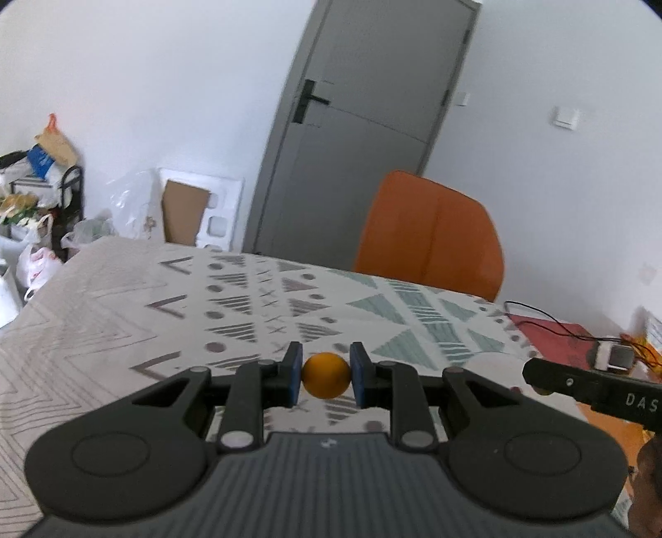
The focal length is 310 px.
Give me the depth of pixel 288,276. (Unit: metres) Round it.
Maybe 0.41 metres.
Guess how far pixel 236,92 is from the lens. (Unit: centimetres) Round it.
124 centimetres or so.
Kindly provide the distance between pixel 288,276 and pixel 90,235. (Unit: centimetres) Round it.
About 132 centimetres.
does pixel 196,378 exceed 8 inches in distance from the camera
no
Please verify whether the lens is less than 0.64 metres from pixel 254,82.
no
